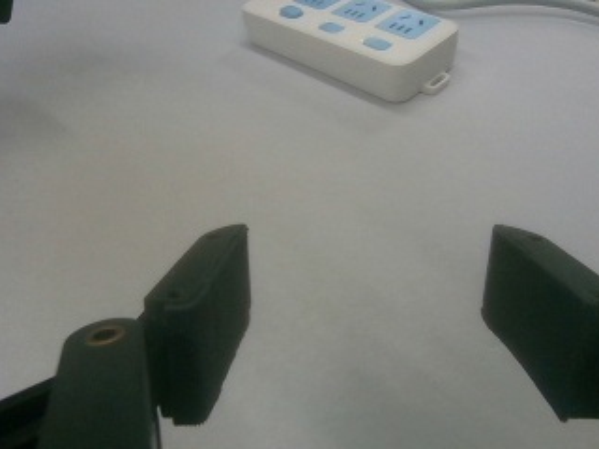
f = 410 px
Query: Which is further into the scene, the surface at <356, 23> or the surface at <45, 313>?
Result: As for the surface at <356, 23> and the surface at <45, 313>, the farther away is the surface at <356, 23>.
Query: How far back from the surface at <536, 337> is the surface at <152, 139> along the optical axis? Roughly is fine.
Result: Along the optical axis, the surface at <152, 139> is offset behind the surface at <536, 337> by 194 millimetres.
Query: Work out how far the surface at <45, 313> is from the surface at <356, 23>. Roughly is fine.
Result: The surface at <356, 23> lies at a distance from the surface at <45, 313> of about 248 millimetres.
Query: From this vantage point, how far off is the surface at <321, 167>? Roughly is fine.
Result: The surface at <321, 167> lies at roughly 235 millimetres from the camera.
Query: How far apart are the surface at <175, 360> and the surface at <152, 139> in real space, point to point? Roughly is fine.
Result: The segment joining the surface at <175, 360> and the surface at <152, 139> has a length of 228 millimetres.
